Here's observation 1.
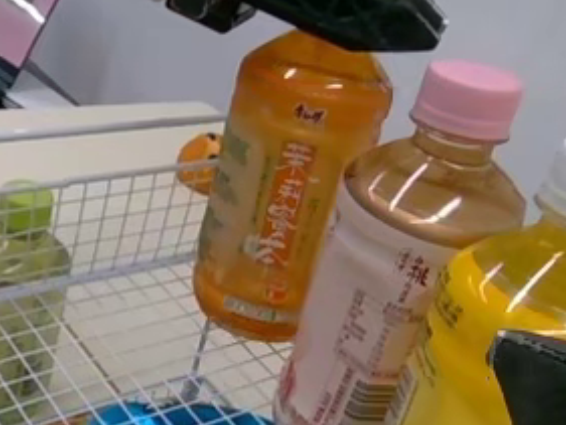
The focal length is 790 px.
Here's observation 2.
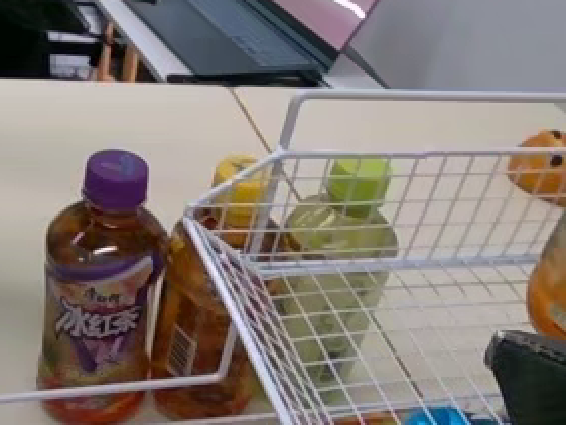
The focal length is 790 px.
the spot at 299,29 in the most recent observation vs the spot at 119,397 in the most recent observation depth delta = 85 cm
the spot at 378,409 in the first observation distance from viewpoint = 27 cm
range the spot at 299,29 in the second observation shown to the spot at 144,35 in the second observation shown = 24 cm
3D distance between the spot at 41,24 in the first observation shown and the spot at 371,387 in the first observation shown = 101 cm
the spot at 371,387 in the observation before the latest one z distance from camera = 27 cm
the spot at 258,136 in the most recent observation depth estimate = 71 cm
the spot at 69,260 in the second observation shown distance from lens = 35 cm
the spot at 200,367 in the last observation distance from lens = 39 cm
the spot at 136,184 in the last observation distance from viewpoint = 35 cm
